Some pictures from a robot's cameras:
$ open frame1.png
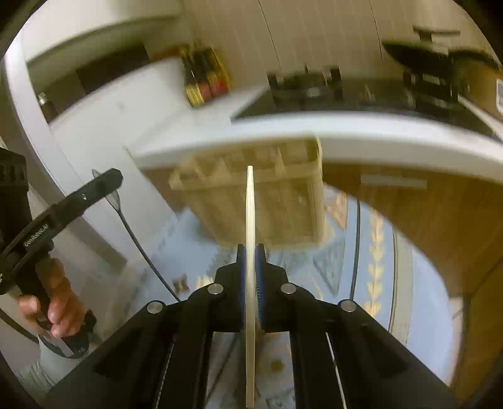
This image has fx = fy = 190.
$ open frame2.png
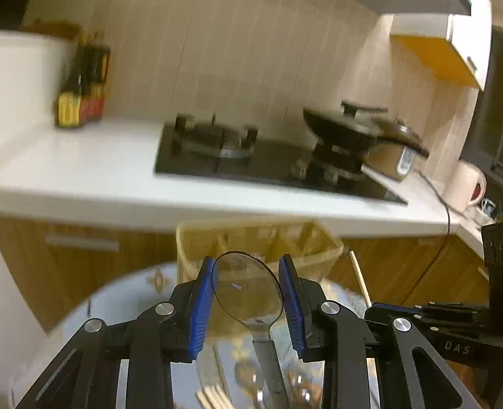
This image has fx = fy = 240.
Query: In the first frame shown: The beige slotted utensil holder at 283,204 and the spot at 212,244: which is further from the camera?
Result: spot at 212,244
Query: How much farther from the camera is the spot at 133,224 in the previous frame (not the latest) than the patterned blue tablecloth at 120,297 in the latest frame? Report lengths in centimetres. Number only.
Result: 26.4
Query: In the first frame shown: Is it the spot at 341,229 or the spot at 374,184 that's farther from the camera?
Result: spot at 374,184
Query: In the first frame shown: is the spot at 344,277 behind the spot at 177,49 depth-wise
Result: No.
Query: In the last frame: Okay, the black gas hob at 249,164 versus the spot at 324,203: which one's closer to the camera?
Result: spot at 324,203
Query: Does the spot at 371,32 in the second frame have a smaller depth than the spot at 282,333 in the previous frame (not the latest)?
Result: No.
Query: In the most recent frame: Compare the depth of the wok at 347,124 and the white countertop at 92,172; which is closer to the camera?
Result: white countertop
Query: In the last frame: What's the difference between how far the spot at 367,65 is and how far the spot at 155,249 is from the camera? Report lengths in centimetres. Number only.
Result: 52.2
